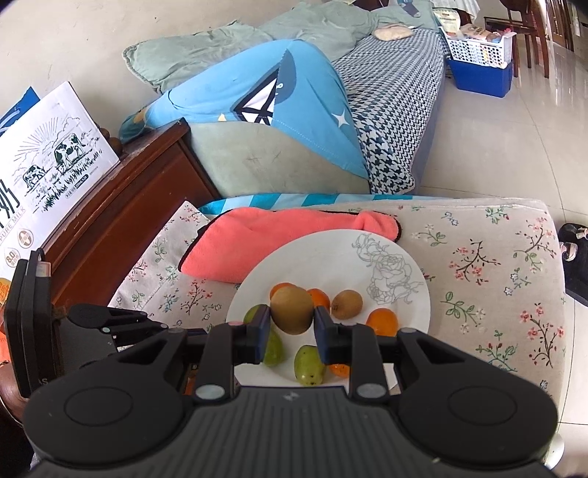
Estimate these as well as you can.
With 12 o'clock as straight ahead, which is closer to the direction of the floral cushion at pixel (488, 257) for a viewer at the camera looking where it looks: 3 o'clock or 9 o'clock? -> 3 o'clock
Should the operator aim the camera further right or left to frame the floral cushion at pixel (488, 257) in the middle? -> Right
